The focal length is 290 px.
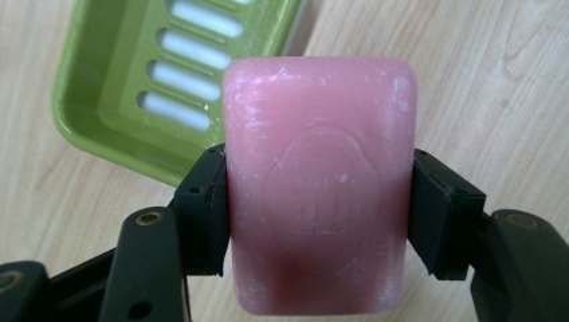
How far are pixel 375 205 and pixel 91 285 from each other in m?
0.071

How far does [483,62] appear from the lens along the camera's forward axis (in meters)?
0.154

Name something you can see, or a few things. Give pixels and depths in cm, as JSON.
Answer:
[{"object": "green soap dish", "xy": [106, 101], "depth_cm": 15.4}]

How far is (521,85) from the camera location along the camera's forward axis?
154 mm

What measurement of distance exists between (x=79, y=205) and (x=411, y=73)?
20.0 centimetres

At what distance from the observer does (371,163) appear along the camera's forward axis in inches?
2.95

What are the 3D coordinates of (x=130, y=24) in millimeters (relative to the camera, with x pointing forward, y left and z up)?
(149, 79, 70)

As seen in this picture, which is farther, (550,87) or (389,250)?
(550,87)

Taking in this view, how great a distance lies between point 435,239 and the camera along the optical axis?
73 millimetres

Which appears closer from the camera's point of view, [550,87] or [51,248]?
[550,87]

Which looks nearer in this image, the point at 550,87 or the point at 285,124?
the point at 285,124

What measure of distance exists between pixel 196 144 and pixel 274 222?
0.096 meters

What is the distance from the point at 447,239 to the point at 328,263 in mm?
31

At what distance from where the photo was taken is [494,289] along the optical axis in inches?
2.47

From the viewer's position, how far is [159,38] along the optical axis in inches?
6.04

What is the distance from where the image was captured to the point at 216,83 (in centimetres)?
15.7

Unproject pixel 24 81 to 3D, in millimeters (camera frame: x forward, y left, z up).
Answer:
(171, 154, 47)

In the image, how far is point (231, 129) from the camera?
7.7cm
